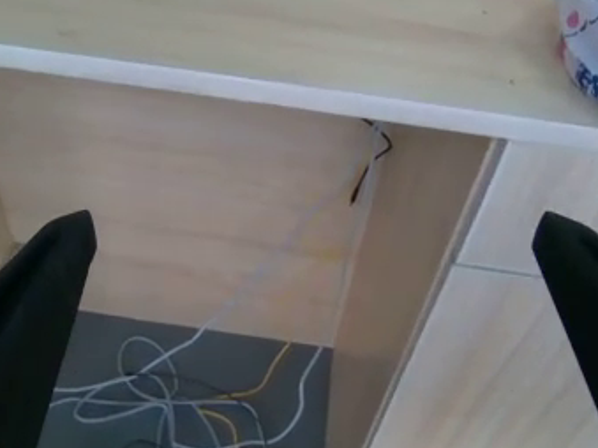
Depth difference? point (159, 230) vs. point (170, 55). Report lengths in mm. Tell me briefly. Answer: 701 mm.
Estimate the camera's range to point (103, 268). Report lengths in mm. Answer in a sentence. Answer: Point (103, 268) sits about 1214 mm away.
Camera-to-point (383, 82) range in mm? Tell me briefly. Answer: Estimated at 428 mm.
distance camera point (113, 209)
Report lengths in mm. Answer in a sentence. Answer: It's about 1098 mm away.
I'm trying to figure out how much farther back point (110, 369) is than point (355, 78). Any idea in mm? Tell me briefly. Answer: 791 mm.
